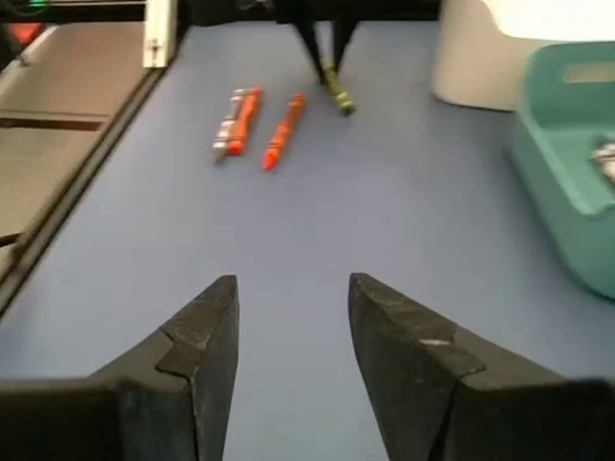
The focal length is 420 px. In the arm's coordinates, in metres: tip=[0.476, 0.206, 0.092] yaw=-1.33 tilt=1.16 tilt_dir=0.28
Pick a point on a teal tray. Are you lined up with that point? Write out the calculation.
Teal tray: at (595, 82)
Going straight down, the gripper lands at: (300, 427)
Error right in the image ≈ 0.196 m
Error up in the image ≈ 0.179 m
Image right, in the arm's axes = (cos(yaw), sin(yaw)) = (cos(-1.33), sin(-1.33)) = (0.238, -0.971)
Image up, in the arm's axes = (-sin(yaw), cos(yaw)) = (0.971, 0.238)
Move = error right * image right + error up * image up = 0.196 * (0.238, -0.971) + 0.179 * (0.971, 0.238) = (0.220, -0.148) m
Goal = tip + move = (0.476, 0.206) + (0.220, -0.148) = (0.696, 0.058) m
Distance to move = sqrt(0.220^2 + (-0.148)^2) = 0.265 m
Lined up (within 0.02 m)? 0.265 >= 0.02, so no
